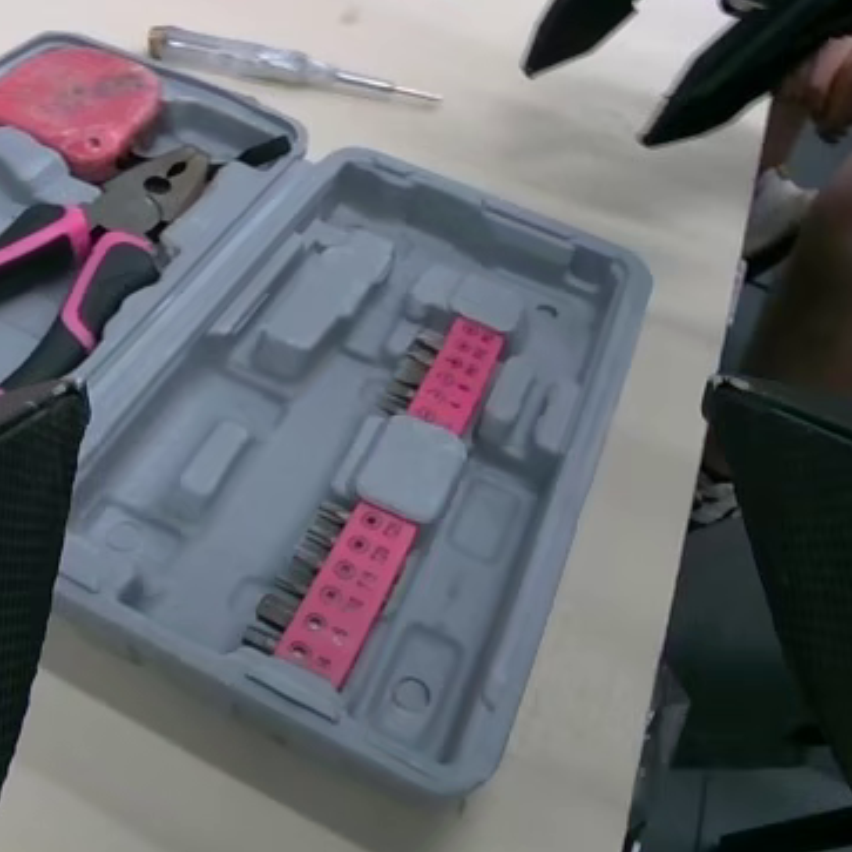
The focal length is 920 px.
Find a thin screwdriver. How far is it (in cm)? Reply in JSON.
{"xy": [219, 55], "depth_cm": 38.1}
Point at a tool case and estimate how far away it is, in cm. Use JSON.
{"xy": [240, 376], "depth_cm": 25.0}
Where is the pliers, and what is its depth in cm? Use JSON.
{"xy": [104, 238], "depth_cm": 27.6}
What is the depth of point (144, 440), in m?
0.23
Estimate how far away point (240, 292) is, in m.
0.27
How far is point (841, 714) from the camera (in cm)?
7.6
